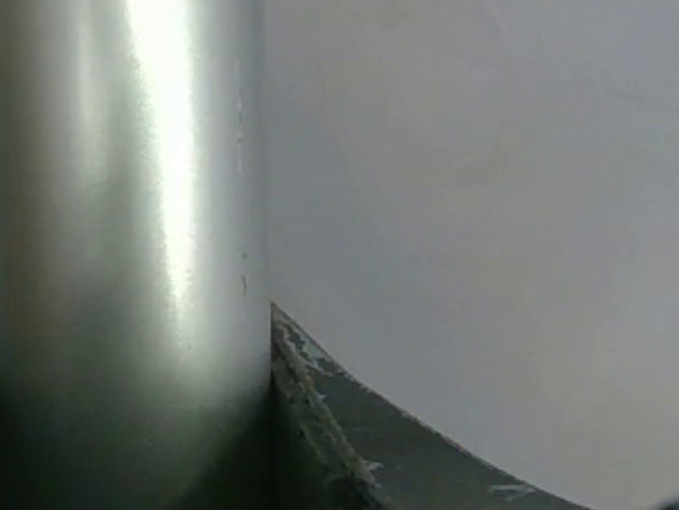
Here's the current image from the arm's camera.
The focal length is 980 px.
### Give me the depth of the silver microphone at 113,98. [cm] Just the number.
9.5

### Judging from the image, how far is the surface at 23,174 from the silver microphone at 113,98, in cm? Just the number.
1.3

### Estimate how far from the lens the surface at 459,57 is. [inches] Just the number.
9.6

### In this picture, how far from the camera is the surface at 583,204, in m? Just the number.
0.245

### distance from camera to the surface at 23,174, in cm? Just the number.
9.7

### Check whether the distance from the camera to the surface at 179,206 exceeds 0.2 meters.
nope

